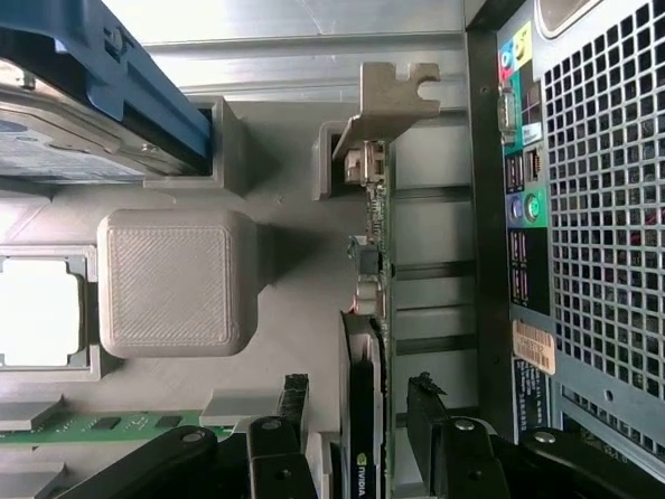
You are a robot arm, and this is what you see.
**Calculate the distance from the slim green memory stick at x=94, y=425 to the open computer case at x=620, y=204. Reply in plain English.**
From the slim green memory stick at x=94, y=425 to the open computer case at x=620, y=204 it is 9.3 in.

**Calculate the distance from the silver hard drive at x=49, y=135 to the point at x=190, y=153. Reply in plain English.**
From the silver hard drive at x=49, y=135 to the point at x=190, y=153 it is 2.1 in.

**Calculate the distance from the grey tray at x=286, y=314 to the small square chip at x=31, y=312. Reply in plain English.**
From the grey tray at x=286, y=314 to the small square chip at x=31, y=312 it is 4.6 in.

**Calculate the distance from the point at x=475, y=144 to the point at x=583, y=217. Reply in plain English.**
From the point at x=475, y=144 to the point at x=583, y=217 it is 2.8 in.

